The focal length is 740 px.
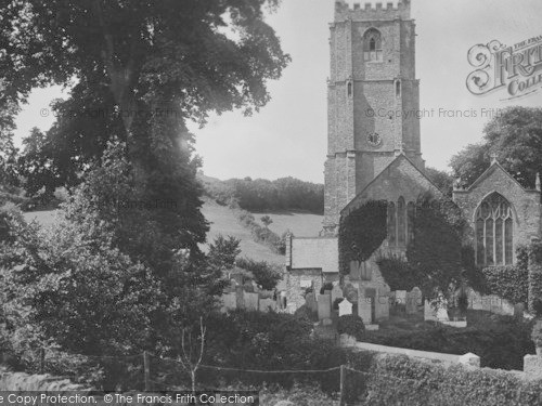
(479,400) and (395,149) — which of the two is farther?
(395,149)

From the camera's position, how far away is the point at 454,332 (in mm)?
26125

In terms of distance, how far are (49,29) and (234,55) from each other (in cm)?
659

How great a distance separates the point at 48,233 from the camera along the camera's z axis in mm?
19544

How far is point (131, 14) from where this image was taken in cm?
2481

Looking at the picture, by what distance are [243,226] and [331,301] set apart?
37.0 meters

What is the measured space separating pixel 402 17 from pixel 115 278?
128 feet

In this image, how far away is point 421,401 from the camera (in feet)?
59.2

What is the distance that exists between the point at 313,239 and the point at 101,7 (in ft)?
56.9

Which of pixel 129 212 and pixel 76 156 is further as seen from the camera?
pixel 76 156

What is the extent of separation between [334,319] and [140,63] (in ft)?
39.0

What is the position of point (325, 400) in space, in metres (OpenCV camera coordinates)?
(1.47, 5.29, 19.72)

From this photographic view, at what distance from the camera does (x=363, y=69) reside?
2088 inches

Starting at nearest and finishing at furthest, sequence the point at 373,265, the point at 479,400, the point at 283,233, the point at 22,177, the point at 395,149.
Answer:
1. the point at 479,400
2. the point at 22,177
3. the point at 373,265
4. the point at 395,149
5. the point at 283,233

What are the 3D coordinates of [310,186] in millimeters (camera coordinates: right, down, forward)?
(4235, -1739, 78669)

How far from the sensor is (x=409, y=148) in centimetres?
5277

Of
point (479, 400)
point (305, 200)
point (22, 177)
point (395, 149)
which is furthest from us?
point (305, 200)

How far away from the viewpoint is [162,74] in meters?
23.0

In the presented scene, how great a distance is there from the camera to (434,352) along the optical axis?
24.6 m

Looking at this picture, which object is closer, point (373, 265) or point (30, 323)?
point (30, 323)

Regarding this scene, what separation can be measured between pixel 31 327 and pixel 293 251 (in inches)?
821

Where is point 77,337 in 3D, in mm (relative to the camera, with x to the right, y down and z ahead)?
(-4938, 3432, 18927)

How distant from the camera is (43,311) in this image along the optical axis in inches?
718
